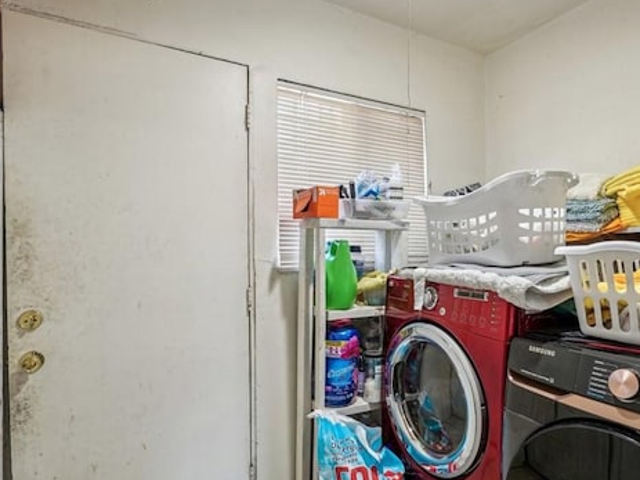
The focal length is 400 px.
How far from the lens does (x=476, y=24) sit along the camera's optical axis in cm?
224

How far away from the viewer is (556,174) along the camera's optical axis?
1.26 metres

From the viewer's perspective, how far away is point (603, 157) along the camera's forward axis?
73.9 inches

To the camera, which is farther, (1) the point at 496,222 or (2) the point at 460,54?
(2) the point at 460,54

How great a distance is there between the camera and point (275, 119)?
1.97 metres

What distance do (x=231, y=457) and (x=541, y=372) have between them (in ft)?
4.72

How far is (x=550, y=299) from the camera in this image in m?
1.09

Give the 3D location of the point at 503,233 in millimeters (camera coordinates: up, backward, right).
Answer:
(23, -1305, 630)

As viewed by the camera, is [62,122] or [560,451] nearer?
[560,451]

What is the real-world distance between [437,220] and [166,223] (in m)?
1.13

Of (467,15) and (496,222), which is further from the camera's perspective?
(467,15)

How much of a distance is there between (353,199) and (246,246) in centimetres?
54

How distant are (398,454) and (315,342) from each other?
1.93 ft

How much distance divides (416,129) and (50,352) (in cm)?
204

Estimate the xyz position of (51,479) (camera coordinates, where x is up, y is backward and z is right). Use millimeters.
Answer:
(-888, -1561, -981)

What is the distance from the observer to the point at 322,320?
5.50ft

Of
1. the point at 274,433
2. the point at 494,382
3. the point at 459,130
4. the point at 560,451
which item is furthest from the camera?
the point at 459,130

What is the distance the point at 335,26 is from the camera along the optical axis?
213 cm

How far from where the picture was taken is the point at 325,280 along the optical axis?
1.73 meters

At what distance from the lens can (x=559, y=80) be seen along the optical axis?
2101 millimetres

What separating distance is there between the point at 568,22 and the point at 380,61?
1.02m

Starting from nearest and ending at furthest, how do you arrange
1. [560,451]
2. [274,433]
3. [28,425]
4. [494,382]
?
[560,451]
[494,382]
[28,425]
[274,433]

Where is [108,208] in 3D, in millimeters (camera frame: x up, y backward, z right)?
(121, -1687, -821)
